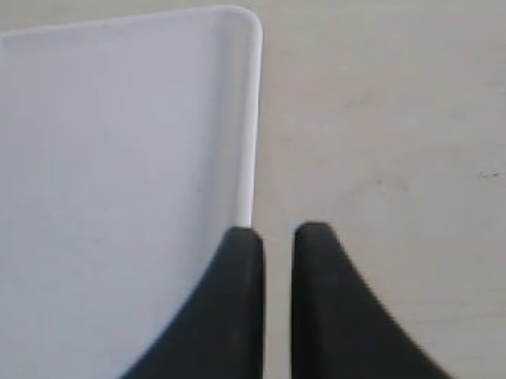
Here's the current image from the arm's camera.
> Which way is the white tray at <65, 184> from the gripper, left or right? Answer in a sentence.
To bring the tool in line with the white tray at <65, 184>, nudge it left.
> How far is the white tray at <65, 184> from me, looking through this camera? Answer in a sentence.
The scene depth at the white tray at <65, 184> is 0.382 m.
